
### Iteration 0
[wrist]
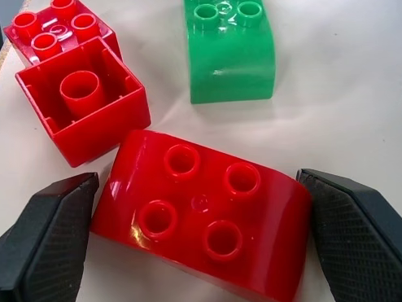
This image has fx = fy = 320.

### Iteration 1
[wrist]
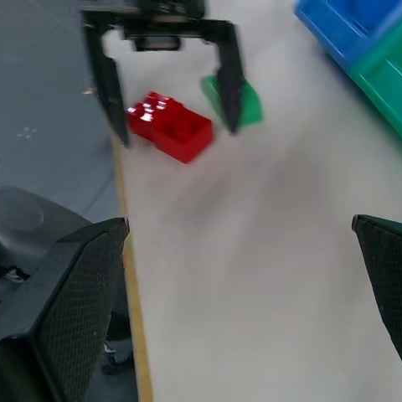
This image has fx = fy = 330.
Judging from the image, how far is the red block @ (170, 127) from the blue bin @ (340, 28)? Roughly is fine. 0.16 meters
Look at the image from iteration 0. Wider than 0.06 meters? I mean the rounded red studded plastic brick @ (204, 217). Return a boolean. False
